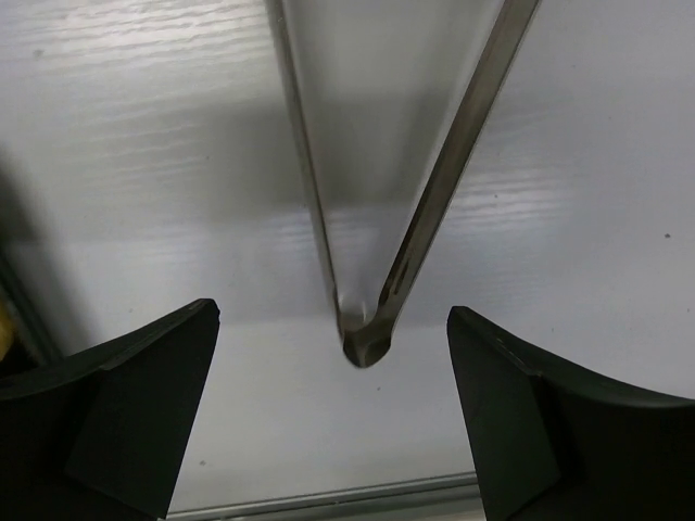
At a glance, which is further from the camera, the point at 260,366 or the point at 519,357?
the point at 260,366

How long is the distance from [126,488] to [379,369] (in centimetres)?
14.3

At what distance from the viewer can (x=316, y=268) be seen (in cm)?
18.6

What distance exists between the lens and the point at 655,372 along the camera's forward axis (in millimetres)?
240

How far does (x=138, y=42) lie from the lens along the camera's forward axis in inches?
5.39

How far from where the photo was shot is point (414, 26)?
14.1 centimetres

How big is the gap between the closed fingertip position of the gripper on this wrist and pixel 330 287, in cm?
4.2

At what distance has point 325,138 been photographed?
158 mm

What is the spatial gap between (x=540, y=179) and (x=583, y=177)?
1.9 centimetres

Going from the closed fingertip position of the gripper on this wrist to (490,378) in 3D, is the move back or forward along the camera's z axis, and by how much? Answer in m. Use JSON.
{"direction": "back", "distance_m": 0.045}

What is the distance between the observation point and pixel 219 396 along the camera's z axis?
221mm

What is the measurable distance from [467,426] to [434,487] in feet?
0.607

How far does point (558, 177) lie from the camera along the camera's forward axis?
0.174 metres

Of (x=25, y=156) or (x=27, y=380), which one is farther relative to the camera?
(x=25, y=156)

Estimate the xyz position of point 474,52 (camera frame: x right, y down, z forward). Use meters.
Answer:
(0.044, -0.074, 0.147)

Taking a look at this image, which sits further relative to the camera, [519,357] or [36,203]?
[36,203]

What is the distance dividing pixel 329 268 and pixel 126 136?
0.093 meters

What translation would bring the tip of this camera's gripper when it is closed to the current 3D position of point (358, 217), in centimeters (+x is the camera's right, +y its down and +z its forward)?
(1.1, -3.6, 2.6)

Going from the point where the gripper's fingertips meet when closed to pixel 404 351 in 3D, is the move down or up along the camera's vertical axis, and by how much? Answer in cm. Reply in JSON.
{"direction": "down", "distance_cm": 2.7}

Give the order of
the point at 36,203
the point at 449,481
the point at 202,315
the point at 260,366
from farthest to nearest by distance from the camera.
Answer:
the point at 449,481
the point at 260,366
the point at 36,203
the point at 202,315

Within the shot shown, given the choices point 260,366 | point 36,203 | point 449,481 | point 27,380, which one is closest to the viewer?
point 27,380

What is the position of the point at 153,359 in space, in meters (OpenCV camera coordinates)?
(-0.048, 0.024, 0.105)

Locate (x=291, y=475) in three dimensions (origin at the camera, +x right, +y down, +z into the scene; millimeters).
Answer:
(-34, 130, 260)

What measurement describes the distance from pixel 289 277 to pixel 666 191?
16.7 centimetres

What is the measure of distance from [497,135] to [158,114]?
0.125m

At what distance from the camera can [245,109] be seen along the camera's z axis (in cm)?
15.0

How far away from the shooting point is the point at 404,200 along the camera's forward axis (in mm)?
173
